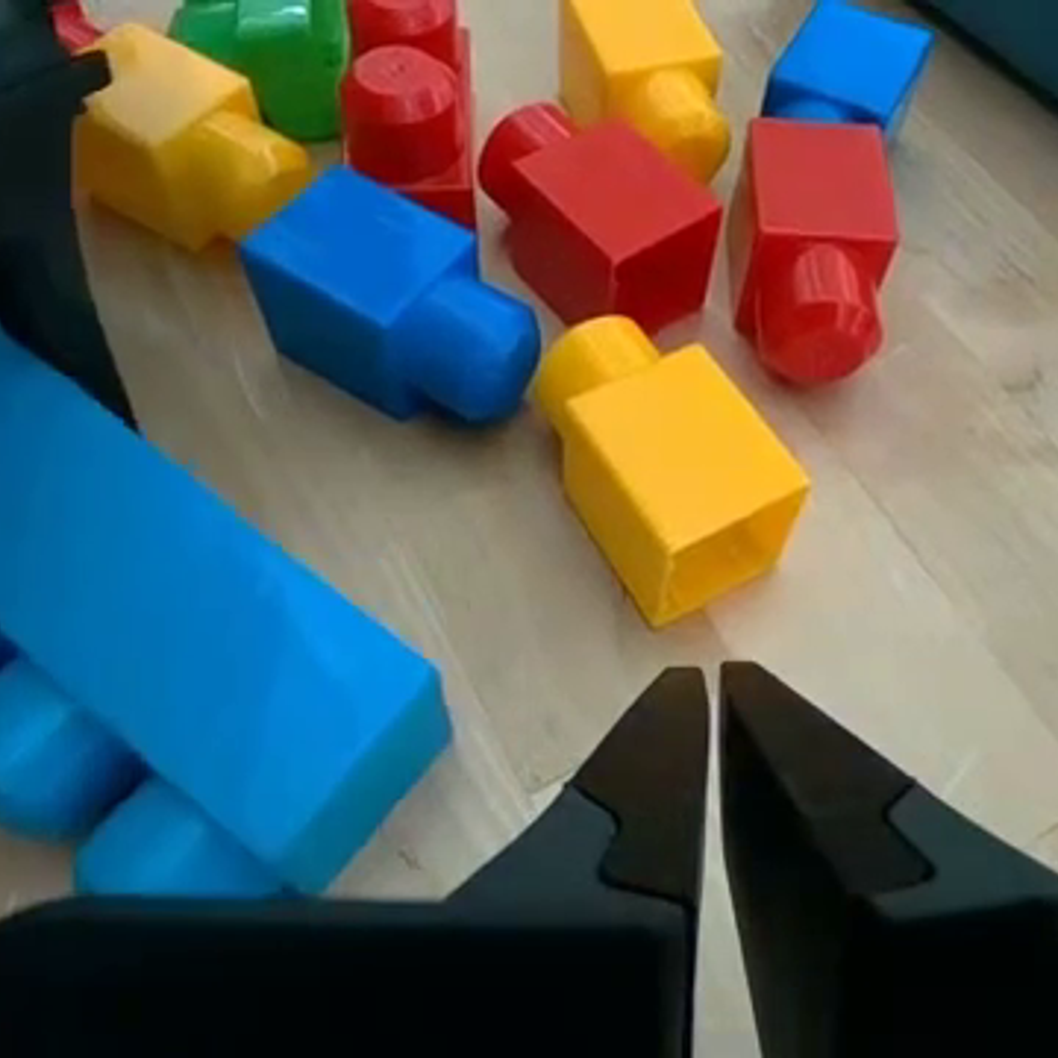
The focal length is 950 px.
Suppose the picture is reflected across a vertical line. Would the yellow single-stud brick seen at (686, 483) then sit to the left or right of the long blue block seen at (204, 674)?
left
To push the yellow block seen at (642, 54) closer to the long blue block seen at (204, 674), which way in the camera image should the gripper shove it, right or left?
left
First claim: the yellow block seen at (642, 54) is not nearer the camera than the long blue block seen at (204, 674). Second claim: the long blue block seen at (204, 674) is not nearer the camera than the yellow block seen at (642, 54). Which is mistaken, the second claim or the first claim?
the second claim
